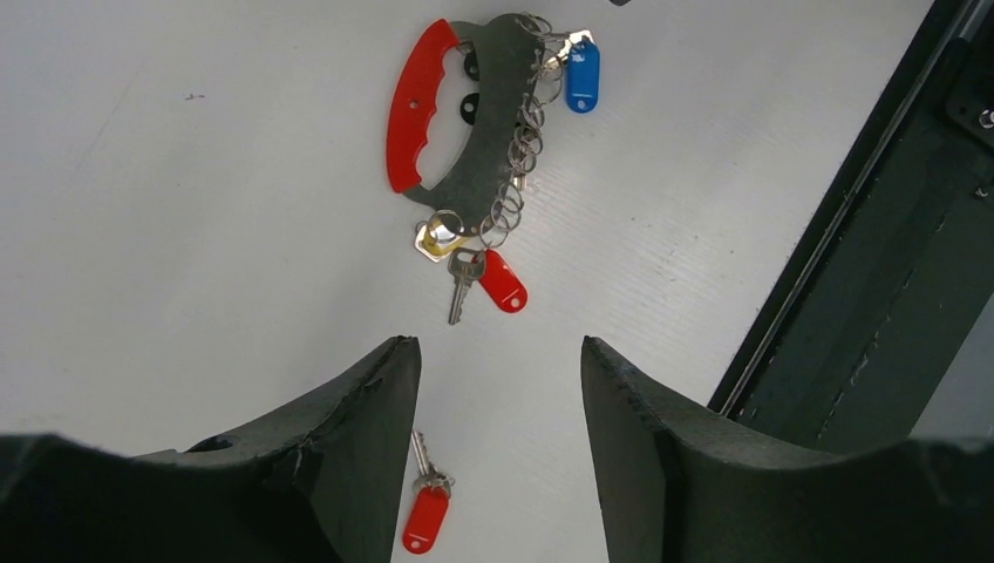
Follow the gripper's pointing line: does it get within 50mm of the blue tag at x=585, y=53?
No
Quick one: depth of the red key at x=502, y=284? I need it in millimetres. Roughly is fine.
351
Forward gap along the gripper's pointing direction between gripper tips and the blue tag at x=585, y=53? I need it in millimetres. Roughly is fine.
266
